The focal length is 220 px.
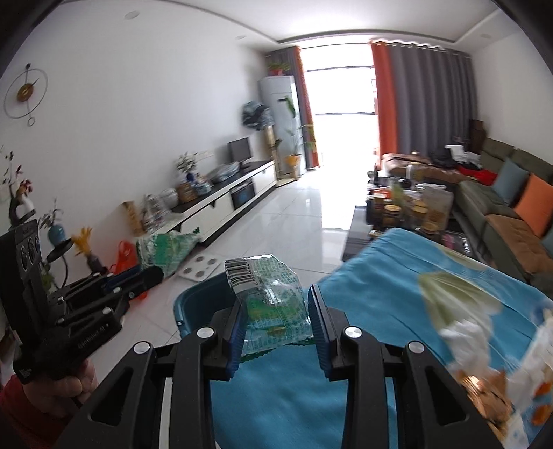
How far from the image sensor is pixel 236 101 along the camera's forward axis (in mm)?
2620

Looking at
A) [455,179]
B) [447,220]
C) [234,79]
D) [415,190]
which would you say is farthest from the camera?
[234,79]

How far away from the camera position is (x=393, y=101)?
103.75 inches

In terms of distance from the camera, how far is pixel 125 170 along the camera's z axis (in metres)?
1.417

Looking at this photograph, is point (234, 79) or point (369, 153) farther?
point (369, 153)

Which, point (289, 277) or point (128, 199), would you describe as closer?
point (289, 277)

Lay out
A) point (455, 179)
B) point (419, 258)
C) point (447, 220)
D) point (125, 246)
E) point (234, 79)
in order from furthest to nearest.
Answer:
point (234, 79)
point (455, 179)
point (125, 246)
point (447, 220)
point (419, 258)

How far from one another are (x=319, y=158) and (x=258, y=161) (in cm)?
120.9

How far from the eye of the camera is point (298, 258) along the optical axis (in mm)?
1603

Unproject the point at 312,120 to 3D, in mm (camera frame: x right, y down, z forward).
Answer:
(601, -1783, 3342)

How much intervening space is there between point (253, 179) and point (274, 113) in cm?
131.4

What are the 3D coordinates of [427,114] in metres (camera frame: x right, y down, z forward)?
(2.396, -1.824, 2.487)

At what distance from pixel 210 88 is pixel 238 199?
145.5 cm

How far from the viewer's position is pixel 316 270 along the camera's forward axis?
144.9 centimetres

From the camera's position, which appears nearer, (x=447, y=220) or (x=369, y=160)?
(x=447, y=220)

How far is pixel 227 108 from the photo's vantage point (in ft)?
8.142

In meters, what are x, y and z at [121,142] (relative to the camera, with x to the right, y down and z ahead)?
(-1.268, -0.705, 1.340)

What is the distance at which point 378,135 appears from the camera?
3.029m

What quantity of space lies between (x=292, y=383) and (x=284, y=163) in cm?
339.1

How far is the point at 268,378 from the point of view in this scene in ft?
0.609

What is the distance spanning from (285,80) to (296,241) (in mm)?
2664

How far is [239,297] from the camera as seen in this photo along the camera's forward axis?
0.336 ft

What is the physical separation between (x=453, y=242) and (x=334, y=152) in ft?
10.962
